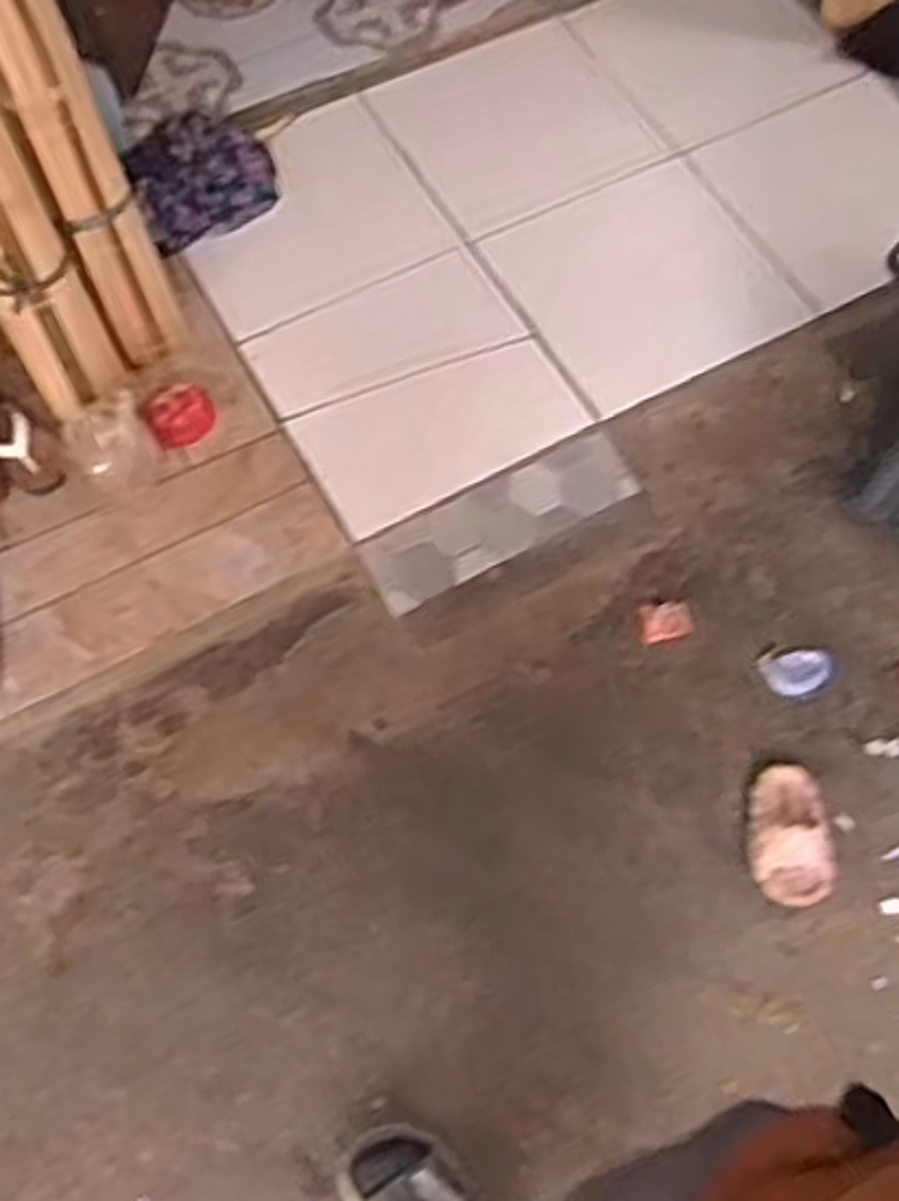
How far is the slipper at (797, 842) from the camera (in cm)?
164.9
